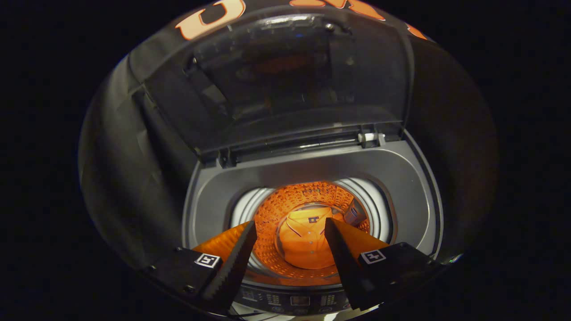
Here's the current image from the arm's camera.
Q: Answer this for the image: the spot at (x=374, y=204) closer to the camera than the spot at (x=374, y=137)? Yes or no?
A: No.
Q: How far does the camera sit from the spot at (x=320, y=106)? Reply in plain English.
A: Roughly 19.1 cm.
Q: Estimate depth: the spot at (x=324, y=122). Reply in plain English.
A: 21.1 cm.
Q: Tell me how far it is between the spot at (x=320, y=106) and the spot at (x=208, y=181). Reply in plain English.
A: Around 23.1 cm, point to point.
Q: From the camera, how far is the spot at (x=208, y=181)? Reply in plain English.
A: About 22.8 cm.
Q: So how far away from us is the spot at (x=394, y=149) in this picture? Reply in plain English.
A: Maybe 17.6 cm.
